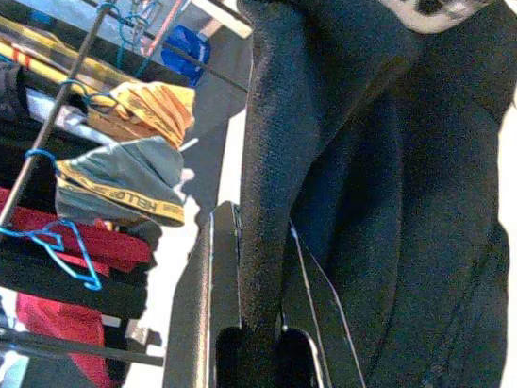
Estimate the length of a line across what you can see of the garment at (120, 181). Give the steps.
True size ≈ 24.5 cm
Opposite edges: (58, 181), (178, 181)
Apparent size = 178 - 58 = 120 px
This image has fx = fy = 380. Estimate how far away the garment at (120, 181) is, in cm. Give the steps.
Distance = focal length × true size / apparent size = 380 × 24.5 / 120 = 77.6 cm
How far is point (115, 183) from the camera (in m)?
0.777
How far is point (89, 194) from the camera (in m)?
0.780
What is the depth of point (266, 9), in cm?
7.9
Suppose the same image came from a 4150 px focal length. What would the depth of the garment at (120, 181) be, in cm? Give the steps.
Distance = focal length × true size / apparent size = 4150 × 24.5 / 120 = 847.3 cm
